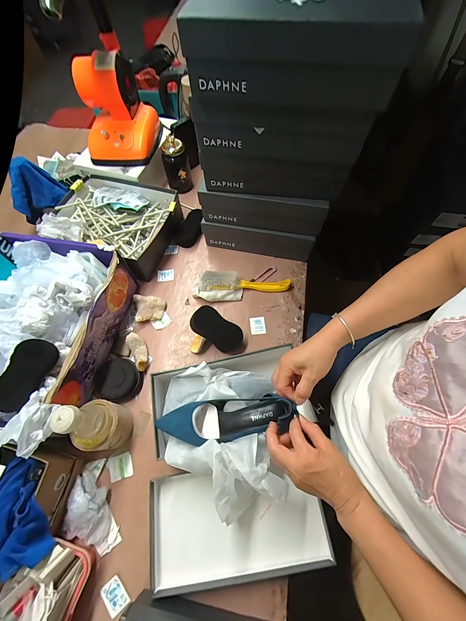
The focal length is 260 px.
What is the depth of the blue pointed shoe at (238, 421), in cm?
46.2
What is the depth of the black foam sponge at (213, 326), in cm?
60.5
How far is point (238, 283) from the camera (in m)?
0.673
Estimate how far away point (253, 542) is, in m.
0.452
